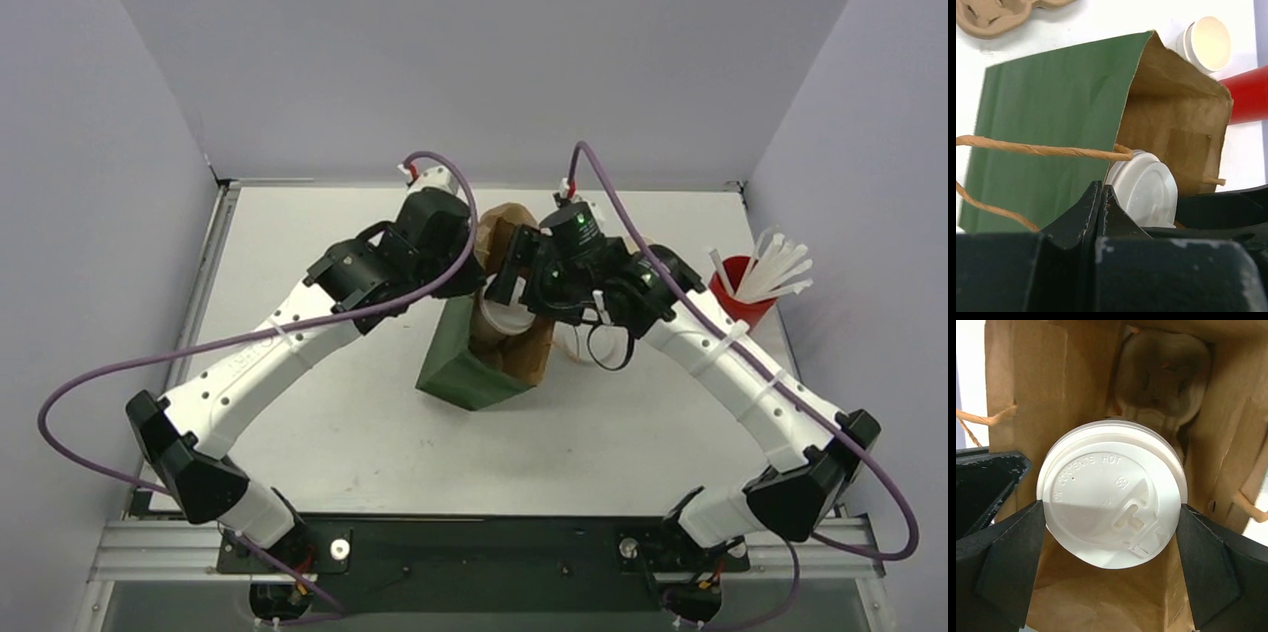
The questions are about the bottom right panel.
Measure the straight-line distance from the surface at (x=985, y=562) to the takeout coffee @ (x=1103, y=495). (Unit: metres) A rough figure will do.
0.07
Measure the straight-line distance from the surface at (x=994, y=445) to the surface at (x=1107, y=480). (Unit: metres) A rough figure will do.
0.06
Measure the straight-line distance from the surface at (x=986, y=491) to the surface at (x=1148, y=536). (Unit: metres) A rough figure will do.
0.09
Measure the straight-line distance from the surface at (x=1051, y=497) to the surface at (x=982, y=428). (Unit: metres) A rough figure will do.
0.55
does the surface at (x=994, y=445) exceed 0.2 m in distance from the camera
no
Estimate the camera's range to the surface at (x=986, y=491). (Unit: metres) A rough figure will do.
0.13
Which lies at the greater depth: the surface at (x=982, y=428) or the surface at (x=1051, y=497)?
surface at (x=982, y=428)
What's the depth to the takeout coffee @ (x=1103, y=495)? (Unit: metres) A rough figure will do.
0.14
